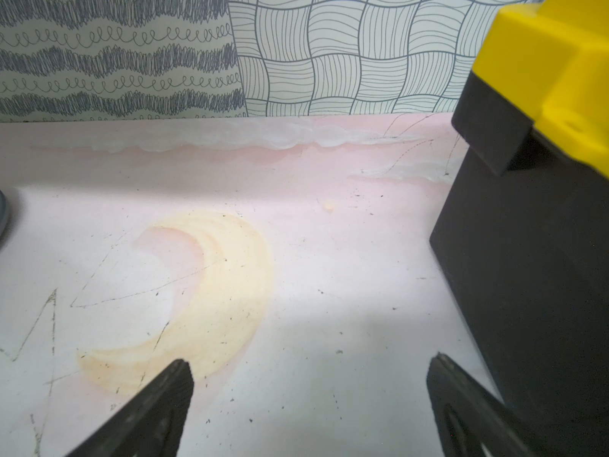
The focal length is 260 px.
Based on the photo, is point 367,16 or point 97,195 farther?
point 367,16

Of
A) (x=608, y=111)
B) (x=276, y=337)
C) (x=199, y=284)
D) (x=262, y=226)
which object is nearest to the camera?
(x=608, y=111)

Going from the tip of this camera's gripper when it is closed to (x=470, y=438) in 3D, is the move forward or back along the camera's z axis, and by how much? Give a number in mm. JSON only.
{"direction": "back", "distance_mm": 22}

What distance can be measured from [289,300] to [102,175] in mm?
269

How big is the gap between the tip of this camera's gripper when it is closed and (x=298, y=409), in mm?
76

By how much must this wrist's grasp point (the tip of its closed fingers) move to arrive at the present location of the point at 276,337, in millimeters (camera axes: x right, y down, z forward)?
(-21, 22, 84)

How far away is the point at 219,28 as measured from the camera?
32.8cm

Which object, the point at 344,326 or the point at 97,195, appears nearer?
the point at 344,326

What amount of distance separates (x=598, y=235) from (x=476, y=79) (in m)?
0.09

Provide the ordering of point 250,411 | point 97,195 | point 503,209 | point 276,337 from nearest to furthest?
point 503,209 → point 250,411 → point 276,337 → point 97,195

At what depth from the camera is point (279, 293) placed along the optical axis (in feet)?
0.66

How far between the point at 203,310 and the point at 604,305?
211 millimetres

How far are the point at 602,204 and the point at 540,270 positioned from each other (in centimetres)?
3.9

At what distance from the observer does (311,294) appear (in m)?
0.20

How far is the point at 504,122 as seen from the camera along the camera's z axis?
0.385ft

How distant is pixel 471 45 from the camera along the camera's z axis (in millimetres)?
346

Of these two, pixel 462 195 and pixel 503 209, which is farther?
pixel 462 195

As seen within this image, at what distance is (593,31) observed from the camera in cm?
9.1

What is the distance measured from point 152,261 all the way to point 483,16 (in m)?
0.47

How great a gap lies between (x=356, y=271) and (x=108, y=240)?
0.745 ft

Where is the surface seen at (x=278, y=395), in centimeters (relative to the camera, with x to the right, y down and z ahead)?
(-1.6, 9.5, 15.7)

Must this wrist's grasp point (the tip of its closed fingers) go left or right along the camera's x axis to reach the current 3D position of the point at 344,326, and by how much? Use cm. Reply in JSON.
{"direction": "right", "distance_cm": 2.7}

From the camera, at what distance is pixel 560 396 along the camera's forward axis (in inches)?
4.24

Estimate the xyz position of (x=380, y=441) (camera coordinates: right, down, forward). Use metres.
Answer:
(0.042, 0.109, 0.143)

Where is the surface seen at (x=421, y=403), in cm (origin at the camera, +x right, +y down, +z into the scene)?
(7.0, 9.7, 15.3)

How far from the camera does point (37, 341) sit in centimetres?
18.0

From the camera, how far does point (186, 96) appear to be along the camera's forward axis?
0.39 metres
